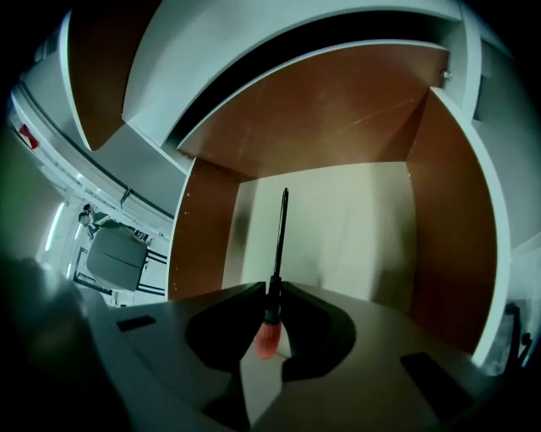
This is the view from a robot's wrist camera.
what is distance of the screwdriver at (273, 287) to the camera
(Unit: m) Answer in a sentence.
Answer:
It's 0.101 m away.
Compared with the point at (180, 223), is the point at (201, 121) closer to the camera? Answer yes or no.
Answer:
Yes.
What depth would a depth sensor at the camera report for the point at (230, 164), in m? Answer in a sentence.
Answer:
The camera is 0.181 m from the point at (230, 164).
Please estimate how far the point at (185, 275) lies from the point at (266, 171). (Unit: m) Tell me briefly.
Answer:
Just about 0.197 m.
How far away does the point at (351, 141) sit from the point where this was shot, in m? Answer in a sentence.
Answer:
It's about 0.104 m away.
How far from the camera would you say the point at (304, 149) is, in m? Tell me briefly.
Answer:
0.132 m from the camera.
